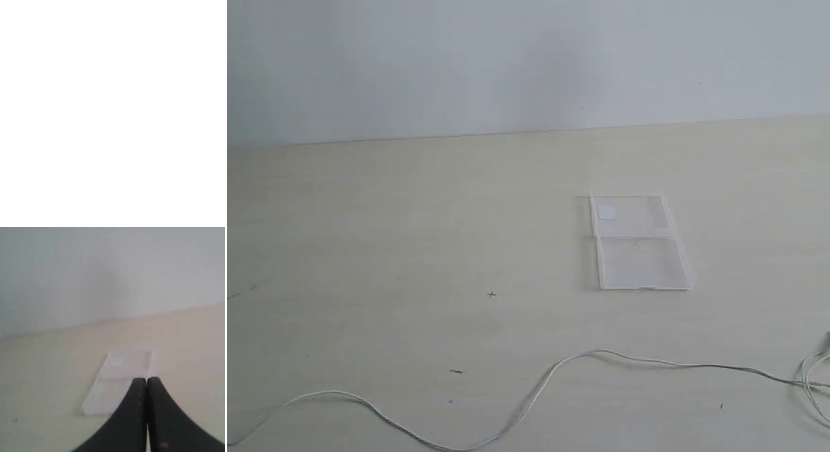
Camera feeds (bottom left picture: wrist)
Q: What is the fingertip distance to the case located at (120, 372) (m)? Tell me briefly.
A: The gap is 0.376 m.
